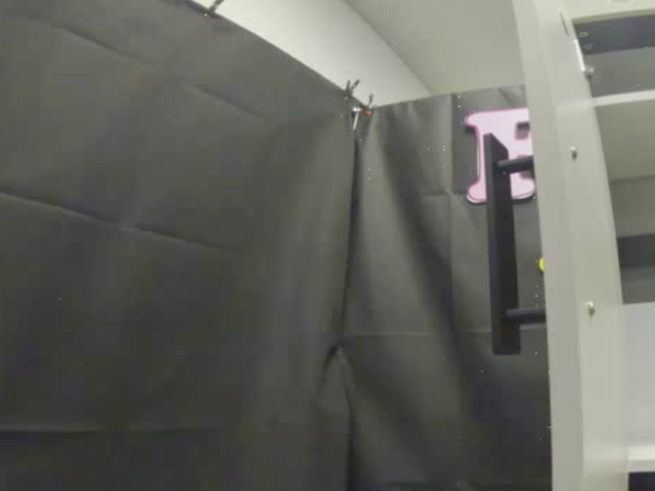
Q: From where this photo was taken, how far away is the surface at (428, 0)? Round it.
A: 2.34 m
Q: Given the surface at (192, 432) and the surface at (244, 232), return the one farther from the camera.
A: The surface at (244, 232)
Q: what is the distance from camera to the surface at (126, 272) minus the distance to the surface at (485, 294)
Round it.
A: -0.22 m
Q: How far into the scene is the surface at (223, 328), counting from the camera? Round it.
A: 0.91 m
